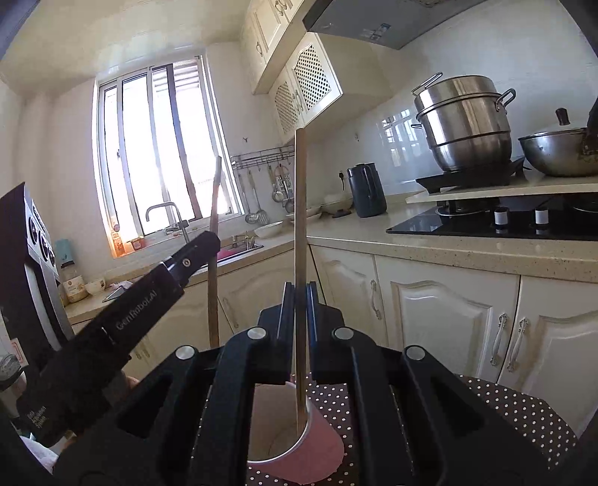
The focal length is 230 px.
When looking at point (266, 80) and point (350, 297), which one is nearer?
point (350, 297)

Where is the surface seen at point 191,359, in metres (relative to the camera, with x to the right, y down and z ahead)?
(-0.037, 0.043, 0.063)

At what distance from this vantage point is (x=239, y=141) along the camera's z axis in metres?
1.436

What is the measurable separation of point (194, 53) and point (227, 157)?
102.4 centimetres

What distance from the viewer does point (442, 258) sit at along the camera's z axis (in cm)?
39.1

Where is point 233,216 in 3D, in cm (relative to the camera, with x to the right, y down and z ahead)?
(-43.0, -9.4, 145.8)

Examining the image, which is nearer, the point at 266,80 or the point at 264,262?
the point at 264,262

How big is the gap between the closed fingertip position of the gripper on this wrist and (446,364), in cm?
56.8

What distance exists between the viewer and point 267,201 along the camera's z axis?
1.516m

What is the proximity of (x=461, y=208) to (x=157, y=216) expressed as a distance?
5.278 feet

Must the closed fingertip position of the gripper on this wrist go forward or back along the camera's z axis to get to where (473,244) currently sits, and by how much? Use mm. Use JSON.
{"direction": "forward", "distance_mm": 215}

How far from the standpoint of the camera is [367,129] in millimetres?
1219

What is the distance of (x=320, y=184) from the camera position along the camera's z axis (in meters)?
1.638

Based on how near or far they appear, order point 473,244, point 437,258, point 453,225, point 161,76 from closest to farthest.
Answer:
1. point 473,244
2. point 437,258
3. point 453,225
4. point 161,76

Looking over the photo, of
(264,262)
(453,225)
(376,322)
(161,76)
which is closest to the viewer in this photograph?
(453,225)

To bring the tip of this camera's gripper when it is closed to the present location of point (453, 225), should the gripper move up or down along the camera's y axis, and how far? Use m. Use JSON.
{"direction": "up", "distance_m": 0.051}

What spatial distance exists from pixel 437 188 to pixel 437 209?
17.1 cm

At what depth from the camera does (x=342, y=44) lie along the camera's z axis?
2.709 feet

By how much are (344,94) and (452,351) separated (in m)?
0.994

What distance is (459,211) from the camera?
523mm

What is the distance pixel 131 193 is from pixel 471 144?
1761 mm

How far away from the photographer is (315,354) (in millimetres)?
72

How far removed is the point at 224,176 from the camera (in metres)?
1.495

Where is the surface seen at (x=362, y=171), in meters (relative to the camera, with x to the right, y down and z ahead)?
(0.271, -0.256, 0.942)

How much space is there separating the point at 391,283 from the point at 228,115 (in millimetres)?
1452

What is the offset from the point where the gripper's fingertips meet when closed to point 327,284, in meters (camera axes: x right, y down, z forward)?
(0.118, 0.192, 0.829)

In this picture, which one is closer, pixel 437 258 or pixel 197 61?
pixel 437 258
